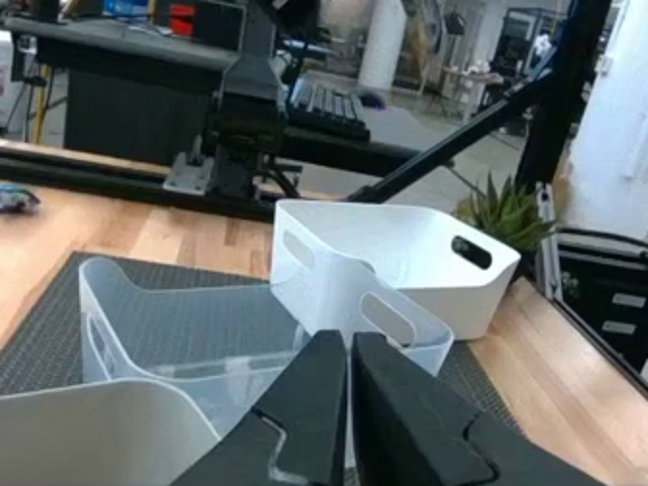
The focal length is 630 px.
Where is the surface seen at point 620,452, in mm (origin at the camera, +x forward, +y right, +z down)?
(448, 208, 148)

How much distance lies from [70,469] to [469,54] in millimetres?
4141

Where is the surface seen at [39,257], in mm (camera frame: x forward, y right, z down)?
(541, -254, 13)

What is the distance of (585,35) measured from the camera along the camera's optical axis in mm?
719

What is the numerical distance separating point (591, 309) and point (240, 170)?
20.10 inches

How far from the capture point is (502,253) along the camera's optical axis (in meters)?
0.589

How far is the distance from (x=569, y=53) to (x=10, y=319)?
25.29 inches

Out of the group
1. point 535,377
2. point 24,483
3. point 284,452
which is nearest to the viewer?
point 284,452

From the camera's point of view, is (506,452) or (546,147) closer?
(506,452)

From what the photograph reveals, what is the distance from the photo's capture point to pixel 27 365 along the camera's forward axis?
411 millimetres

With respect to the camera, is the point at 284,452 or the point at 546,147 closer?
the point at 284,452

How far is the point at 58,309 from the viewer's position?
0.480 meters

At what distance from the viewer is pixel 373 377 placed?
0.087 m

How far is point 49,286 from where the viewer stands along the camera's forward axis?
1.653 feet

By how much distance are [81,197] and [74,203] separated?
0.068 feet

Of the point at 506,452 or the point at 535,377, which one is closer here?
the point at 506,452

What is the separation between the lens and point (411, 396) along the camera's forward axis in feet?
0.260

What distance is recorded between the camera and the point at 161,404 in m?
0.264

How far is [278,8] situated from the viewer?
63.0 centimetres

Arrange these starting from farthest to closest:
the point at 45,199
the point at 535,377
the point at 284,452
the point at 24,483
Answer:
the point at 45,199
the point at 535,377
the point at 24,483
the point at 284,452

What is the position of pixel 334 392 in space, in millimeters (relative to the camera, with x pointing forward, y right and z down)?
(80, 1, 19)

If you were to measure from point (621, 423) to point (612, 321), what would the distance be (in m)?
0.433
